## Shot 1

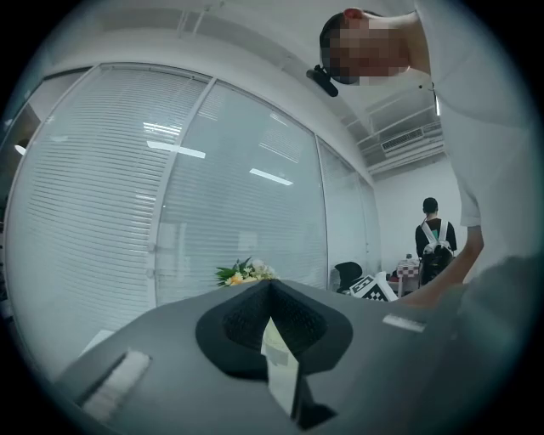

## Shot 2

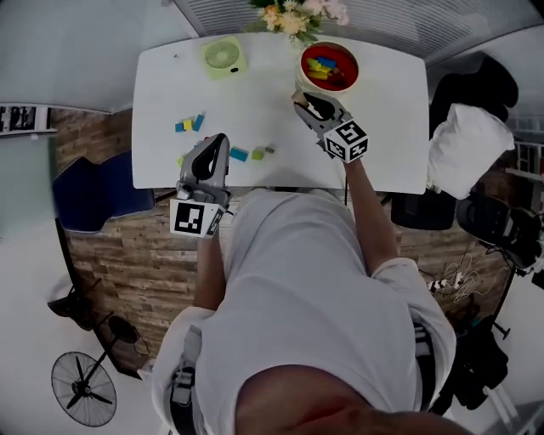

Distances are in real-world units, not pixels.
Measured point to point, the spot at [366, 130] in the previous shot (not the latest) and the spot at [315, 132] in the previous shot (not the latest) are 1846 mm apart.
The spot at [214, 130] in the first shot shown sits 594 mm from the camera.
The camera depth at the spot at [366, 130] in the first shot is 2007 mm.
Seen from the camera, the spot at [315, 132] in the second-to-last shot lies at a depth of 1248 mm.
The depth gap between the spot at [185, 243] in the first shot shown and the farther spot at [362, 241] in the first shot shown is 1038 mm.
